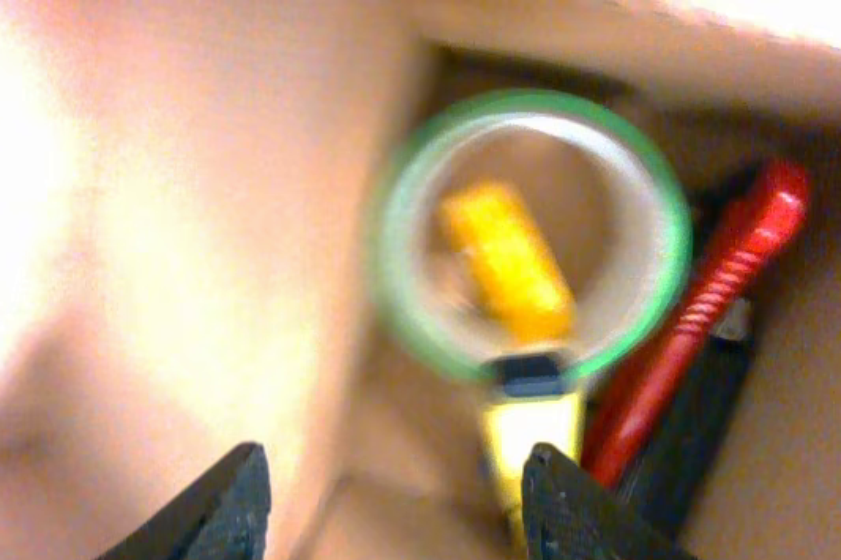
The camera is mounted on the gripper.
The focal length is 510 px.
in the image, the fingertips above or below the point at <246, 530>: above
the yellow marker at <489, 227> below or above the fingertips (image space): above
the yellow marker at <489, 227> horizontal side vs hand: right
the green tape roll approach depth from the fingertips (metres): 0.088
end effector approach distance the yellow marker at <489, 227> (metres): 0.084
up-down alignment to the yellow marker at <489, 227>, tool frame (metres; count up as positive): +0.017
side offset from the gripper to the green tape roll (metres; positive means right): +0.006
